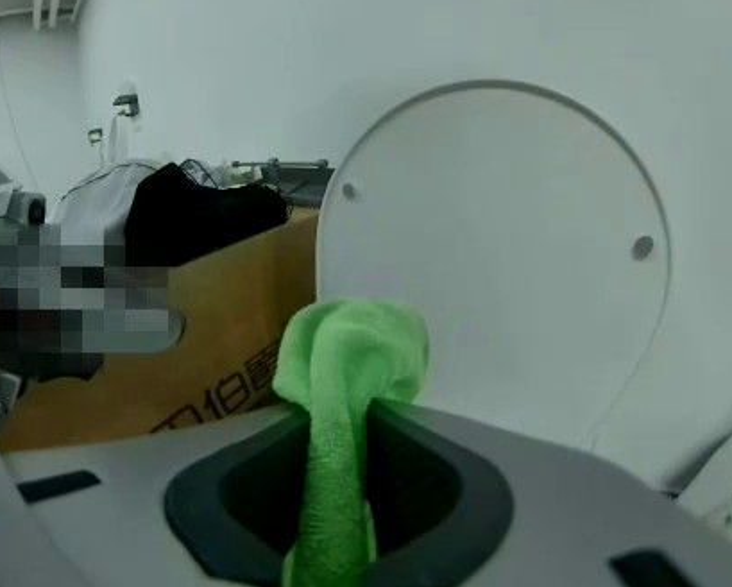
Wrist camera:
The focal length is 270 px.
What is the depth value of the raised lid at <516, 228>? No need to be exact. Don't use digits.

Twenty-one centimetres.

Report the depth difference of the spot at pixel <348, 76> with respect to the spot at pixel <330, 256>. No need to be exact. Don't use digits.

Ten centimetres.

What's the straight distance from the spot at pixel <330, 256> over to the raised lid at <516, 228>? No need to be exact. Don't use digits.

Twenty centimetres.

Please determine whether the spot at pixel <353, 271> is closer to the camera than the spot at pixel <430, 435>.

No.

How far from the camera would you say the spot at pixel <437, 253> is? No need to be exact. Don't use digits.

Twenty-five centimetres.

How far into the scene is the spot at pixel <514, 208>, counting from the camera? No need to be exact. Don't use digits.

Twenty centimetres.

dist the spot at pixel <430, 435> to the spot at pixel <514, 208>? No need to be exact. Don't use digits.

Nineteen centimetres.

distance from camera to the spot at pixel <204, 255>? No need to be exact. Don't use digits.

Twenty-nine centimetres.

